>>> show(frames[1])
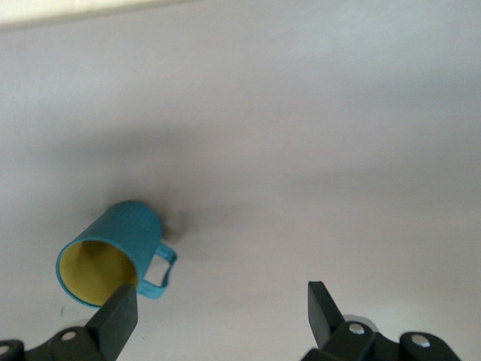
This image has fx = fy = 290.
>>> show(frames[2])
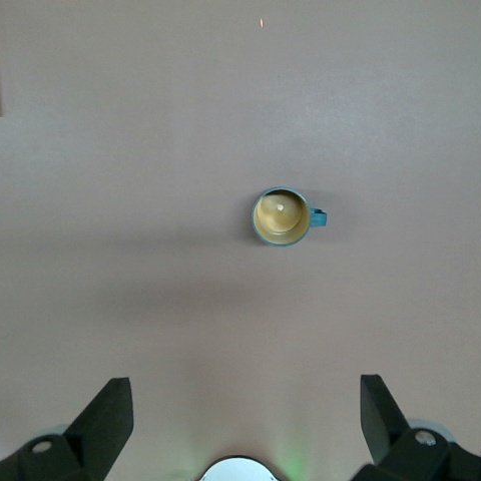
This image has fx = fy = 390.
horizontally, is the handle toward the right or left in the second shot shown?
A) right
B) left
A) right
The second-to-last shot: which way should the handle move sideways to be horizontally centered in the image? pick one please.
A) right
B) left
A) right
